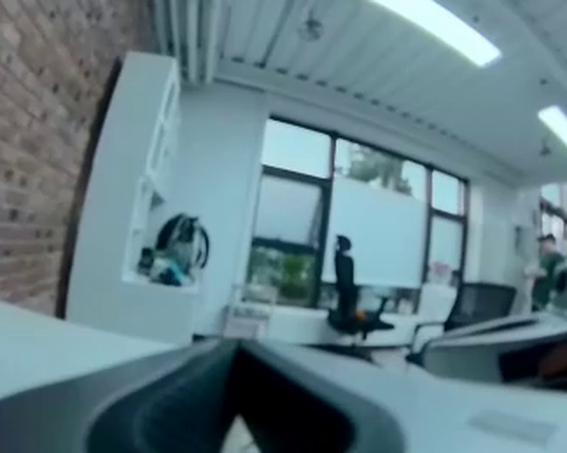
The depth of the point at (377,100) is 3.01 metres.
The estimated depth of the point at (242,172) from the camera is 2.55 metres.
From the viewpoint of this photo, the point at (104,299) is 0.98 metres away.
